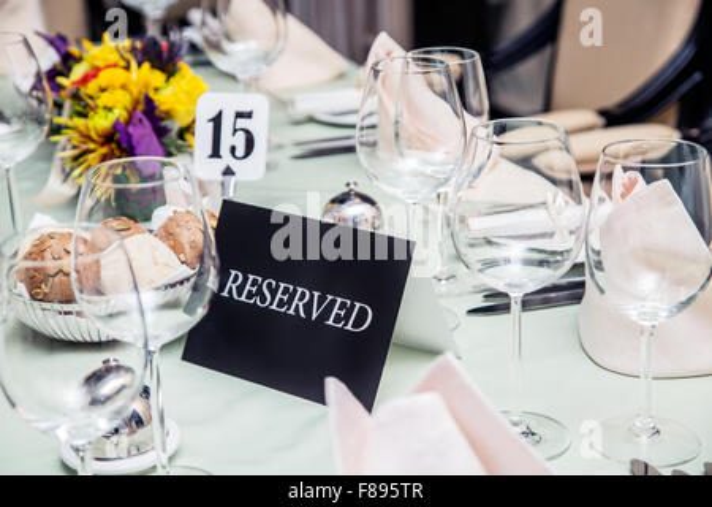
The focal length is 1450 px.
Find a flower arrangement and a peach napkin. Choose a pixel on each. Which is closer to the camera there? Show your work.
Flower arrangement: pixel (122, 100), depth ≈ 132.1 cm
Peach napkin: pixel (427, 430), depth ≈ 75.1 cm
Depths: 75.1 < 132.1
Answer: peach napkin
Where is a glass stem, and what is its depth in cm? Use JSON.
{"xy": [516, 362], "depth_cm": 92.1}
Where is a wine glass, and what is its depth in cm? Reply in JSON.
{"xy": [519, 233], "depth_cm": 89.4}
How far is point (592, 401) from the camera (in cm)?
94.8
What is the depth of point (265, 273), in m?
0.996
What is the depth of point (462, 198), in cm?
89.9
